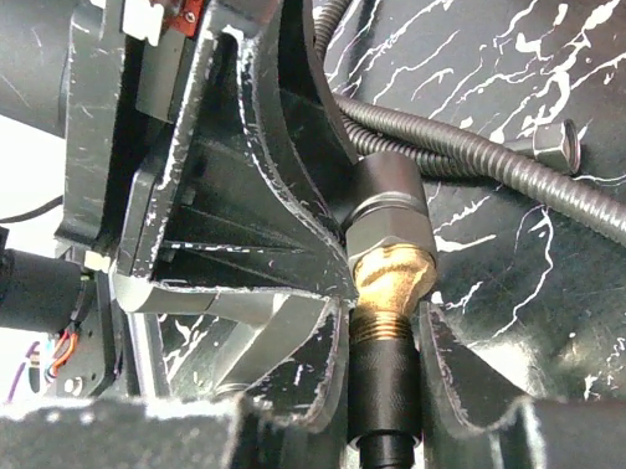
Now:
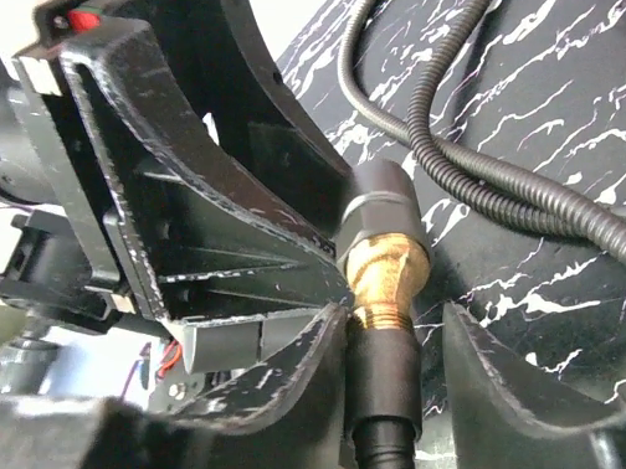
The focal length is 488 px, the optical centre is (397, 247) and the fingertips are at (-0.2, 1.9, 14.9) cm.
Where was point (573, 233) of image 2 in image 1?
[476, 174]
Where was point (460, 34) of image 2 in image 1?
out of view
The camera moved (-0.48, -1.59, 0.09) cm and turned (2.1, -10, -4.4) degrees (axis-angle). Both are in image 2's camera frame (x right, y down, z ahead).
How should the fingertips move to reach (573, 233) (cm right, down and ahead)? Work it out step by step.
In image 1: (476, 174)
Lens distortion: small
Without the rotation = (476, 174) rotated by (-2.1, 10, 4.4) degrees = (571, 199)
Disparity in y = 199 − 233 = -34 px
Pixels from centre = 199 − 247 = -48 px
Depth = (focal length × move down − pixels from centre × move ahead) / disparity = (488 × (-1.59) − (-48) × 0.09) / (-34) = (-775.92 − (-4.32)) / (-34) = -771.6 / (-34) = 22.7 cm
Right of the camera = (x − centre x) × depth / focal length = (573 − 397) × 22.7 / 488 = 8.2 cm
Down from the camera = (y − centre y) × depth / focal length = (233 − 247) × 22.7 / 488 = -0.7 cm
From the fingertips = (right, down, depth) − fingertips = (8.2, -0.7, 22.7) − (-0.2, 1.9, 14.9) = (8.4, -2.6, 7.8) cm
If I closed now, would that point be between the fingertips? no
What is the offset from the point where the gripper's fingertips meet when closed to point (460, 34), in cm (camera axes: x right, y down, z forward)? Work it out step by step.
In image 1: out of view, so can't triangulate
Depth by eye ≈ 32.0 cm
Right of the camera = (x − centre x) × depth / focal length = (460 − 397) × 32.0 / 488 = 4.1 cm
Down from the camera = (y − centre y) × depth / focal length = (34 − 247) × 32.0 / 488 = -14.0 cm
From the fingertips = (right, down, depth) − fingertips = (4.1, -14.0, 32.0) − (-0.2, 1.9, 14.9) = (4.3, -15.9, 17.1) cm
If I closed now, would that point be between the fingertips? no
